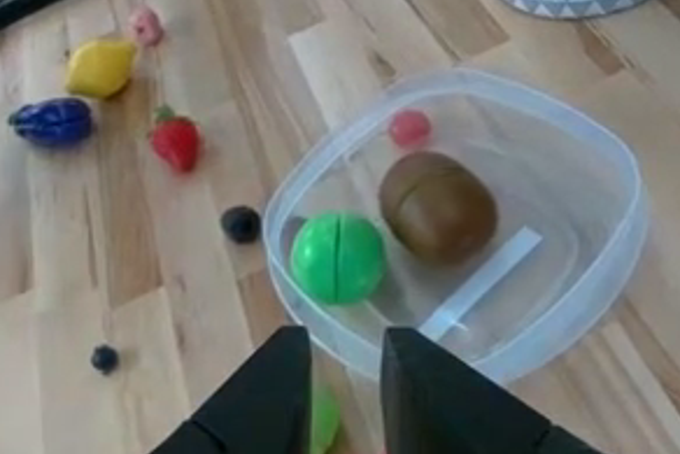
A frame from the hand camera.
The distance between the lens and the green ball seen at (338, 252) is 375 mm.
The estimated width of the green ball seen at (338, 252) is 49 mm.
